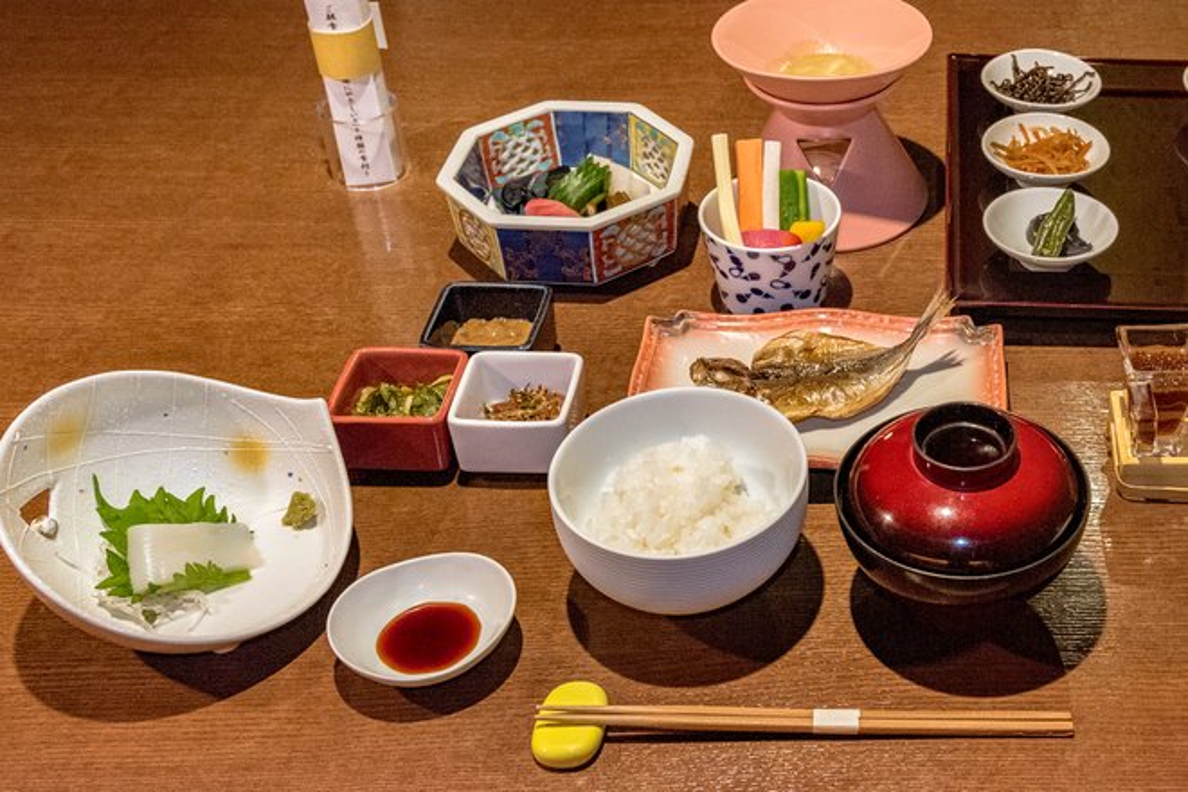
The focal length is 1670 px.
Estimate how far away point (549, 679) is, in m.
0.769
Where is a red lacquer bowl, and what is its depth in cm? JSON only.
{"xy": [962, 503], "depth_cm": 71.6}
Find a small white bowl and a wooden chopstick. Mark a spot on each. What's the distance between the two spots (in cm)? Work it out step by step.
Small white bowl: pixel (666, 423), depth ~ 83.1 cm
Wooden chopstick: pixel (814, 719), depth ~ 73.1 cm
Offset across the image ~ 14.1 cm
Depth offset = 83.1 - 73.1 = 10.0 cm
Straight-line distance = sqrt(offset across the image**2 + depth offset**2) = sqrt(14.1**2 + 10.0**2) = 17.3 cm
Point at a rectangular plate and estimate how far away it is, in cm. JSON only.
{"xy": [827, 438], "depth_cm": 85.0}
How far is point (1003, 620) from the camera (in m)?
0.773
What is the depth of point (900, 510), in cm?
72.6
